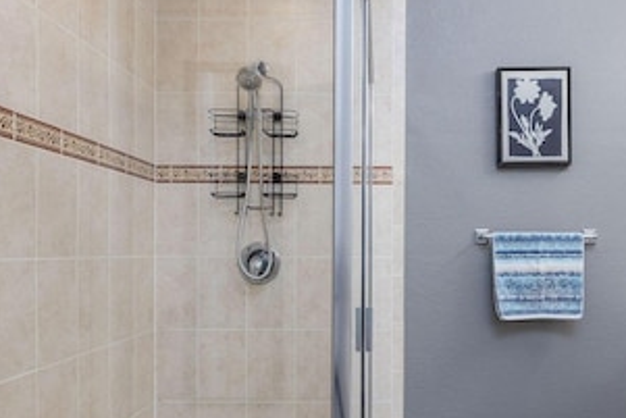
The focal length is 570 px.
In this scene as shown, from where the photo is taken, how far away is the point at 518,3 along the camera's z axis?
7.19 feet

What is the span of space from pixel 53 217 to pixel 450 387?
149 centimetres

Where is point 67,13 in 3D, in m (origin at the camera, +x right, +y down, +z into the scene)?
(-0.56, -0.45, 1.47)

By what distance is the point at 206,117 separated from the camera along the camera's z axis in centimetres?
152

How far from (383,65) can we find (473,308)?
1.00 m

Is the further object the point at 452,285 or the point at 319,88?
the point at 452,285

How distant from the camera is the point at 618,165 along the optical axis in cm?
209

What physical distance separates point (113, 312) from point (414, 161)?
47.9 inches

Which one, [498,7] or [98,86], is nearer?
[98,86]

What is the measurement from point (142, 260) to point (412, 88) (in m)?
1.22

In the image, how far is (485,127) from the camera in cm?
217

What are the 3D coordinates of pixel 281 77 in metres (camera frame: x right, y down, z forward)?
(-0.06, -0.31, 1.39)

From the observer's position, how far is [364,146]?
5.13ft

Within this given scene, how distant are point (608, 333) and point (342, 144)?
164 centimetres

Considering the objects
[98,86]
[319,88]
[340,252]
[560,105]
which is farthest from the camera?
[560,105]

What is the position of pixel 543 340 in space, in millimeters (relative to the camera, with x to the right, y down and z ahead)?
(910, 514, 2075)

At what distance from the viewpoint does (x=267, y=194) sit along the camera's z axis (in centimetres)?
145

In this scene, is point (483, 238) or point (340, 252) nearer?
point (340, 252)

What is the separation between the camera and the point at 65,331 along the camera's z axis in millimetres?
1437

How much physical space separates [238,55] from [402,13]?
970 millimetres

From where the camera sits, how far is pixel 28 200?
1.37 meters

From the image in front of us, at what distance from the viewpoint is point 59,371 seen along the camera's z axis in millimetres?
1420

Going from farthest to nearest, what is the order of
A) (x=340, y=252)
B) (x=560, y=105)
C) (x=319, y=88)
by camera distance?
(x=560, y=105) > (x=319, y=88) > (x=340, y=252)
